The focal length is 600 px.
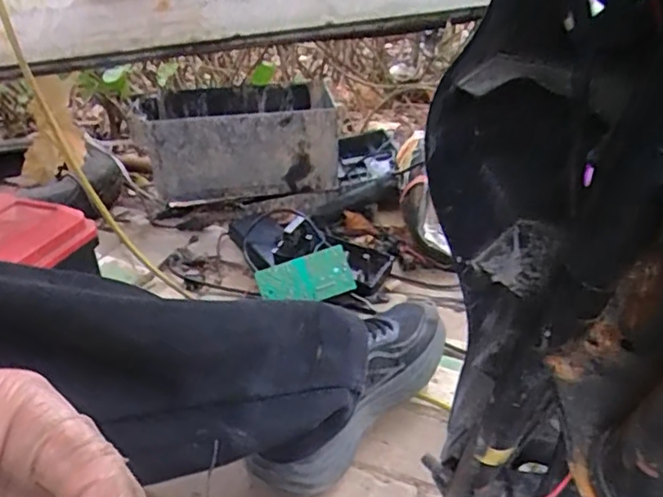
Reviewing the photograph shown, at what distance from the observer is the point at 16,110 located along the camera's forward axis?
1463 mm

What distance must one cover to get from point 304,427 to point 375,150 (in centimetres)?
79.8

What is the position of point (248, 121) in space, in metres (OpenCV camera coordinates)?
(-0.142, -0.216, 1.014)

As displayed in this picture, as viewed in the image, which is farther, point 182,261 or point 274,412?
point 182,261

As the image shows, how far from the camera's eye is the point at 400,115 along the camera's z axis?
1.452m

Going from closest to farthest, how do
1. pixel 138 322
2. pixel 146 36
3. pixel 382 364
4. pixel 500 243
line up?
1. pixel 500 243
2. pixel 138 322
3. pixel 382 364
4. pixel 146 36

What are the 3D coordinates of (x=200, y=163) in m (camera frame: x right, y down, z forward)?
(-0.229, -0.149, 1.043)

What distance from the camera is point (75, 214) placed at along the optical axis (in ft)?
2.437

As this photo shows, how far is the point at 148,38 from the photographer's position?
0.781m

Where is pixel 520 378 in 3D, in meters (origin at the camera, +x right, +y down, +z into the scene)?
(0.079, 0.054, 0.248)

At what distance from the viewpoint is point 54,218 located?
738 millimetres

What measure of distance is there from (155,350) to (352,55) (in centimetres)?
150.8

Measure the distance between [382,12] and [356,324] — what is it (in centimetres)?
57.5

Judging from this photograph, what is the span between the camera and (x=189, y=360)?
17.77 inches

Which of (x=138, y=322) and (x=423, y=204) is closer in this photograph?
(x=138, y=322)

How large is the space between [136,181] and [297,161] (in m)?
0.425

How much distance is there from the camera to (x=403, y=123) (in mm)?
1450

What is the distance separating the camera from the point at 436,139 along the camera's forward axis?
0.217m

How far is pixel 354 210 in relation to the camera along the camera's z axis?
105.9 cm

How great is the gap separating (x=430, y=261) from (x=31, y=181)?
2.891 ft

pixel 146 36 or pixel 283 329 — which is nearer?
pixel 283 329

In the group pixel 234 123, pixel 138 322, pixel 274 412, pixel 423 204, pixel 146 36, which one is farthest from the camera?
pixel 234 123

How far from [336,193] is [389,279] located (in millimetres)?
270
